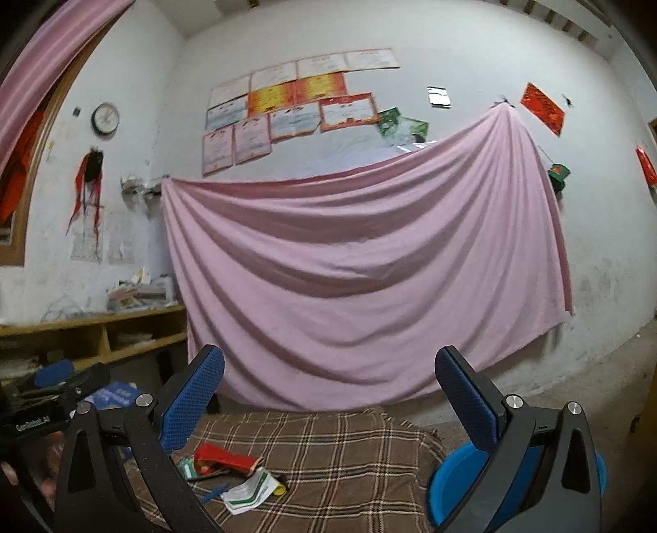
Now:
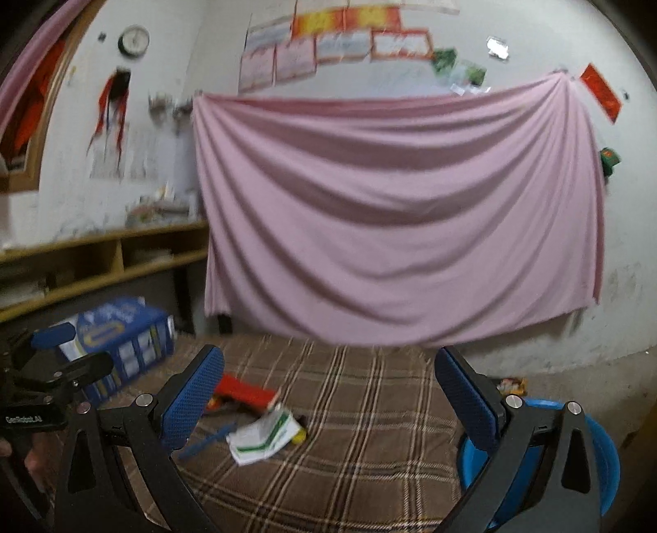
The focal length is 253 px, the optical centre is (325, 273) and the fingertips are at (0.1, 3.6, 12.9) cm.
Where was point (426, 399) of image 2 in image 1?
[386, 451]
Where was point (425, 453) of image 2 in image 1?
[387, 494]
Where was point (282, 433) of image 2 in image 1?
[264, 488]
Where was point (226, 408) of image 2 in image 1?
[218, 473]
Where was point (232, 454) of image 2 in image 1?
[226, 507]
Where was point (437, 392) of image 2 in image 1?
[397, 443]
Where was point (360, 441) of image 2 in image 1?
[331, 490]
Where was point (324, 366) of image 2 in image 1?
[297, 433]
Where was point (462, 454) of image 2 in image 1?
[430, 490]
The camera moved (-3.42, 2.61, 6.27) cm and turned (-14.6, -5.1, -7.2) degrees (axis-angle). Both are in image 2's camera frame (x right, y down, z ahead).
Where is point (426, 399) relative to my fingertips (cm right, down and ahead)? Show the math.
Match in image 1: (386, 451)
Lens distortion: too large to triangulate
Depth by eye ≈ 24.6 cm
Right of the camera ≈ 11.5 cm
Down from the camera ≈ 14.5 cm
Offset = (right, down, depth) - fingertips = (11.5, 14.5, 24.6) - (0.1, 3.6, 12.9) = (11.4, 10.9, 11.7) cm
Would the fingertips close on that exact spot? no
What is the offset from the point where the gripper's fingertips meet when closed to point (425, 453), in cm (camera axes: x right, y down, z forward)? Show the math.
Match in image 1: (387, 494)
Lens distortion: too large to triangulate
Depth by eye ≈ 18.0 cm
Right of the camera ≈ 9.5 cm
Down from the camera ≈ 17.1 cm
Offset = (right, down, depth) - fingertips = (9.5, 17.1, 18.0) - (0.1, 3.6, 12.9) = (9.4, 13.5, 5.1) cm
Would the fingertips close on that exact spot? no
